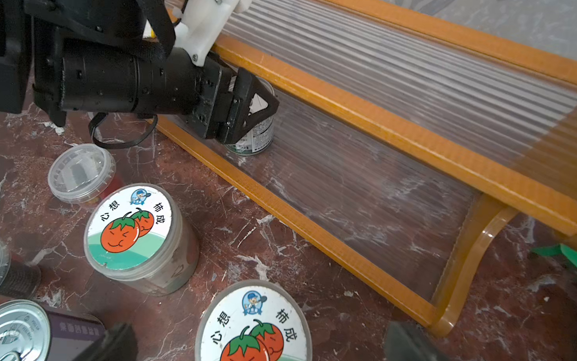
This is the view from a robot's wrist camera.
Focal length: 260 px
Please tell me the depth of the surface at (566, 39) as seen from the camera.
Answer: about 41.5 centimeters
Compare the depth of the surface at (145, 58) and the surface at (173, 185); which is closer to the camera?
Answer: the surface at (145, 58)
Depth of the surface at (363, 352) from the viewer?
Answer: about 26.4 centimeters
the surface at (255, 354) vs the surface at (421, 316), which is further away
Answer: the surface at (421, 316)
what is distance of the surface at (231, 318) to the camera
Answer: about 19.3 centimeters
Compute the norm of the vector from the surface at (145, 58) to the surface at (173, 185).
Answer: about 18.2 centimeters
